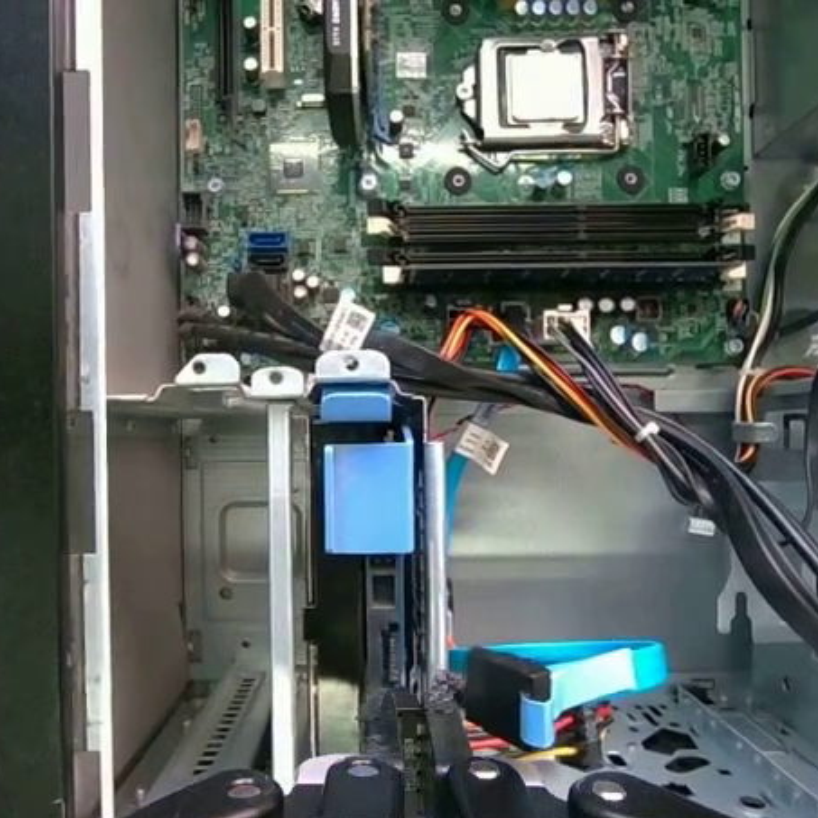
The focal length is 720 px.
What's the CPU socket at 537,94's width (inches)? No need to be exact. Roughly 2 inches
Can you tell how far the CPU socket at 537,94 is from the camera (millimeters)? Roughly 303 millimeters
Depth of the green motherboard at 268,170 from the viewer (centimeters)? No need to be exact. Roughly 31 centimeters
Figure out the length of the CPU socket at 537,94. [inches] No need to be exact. Roughly 3 inches
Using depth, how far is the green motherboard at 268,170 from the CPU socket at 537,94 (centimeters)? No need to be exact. Roughly 12 centimeters
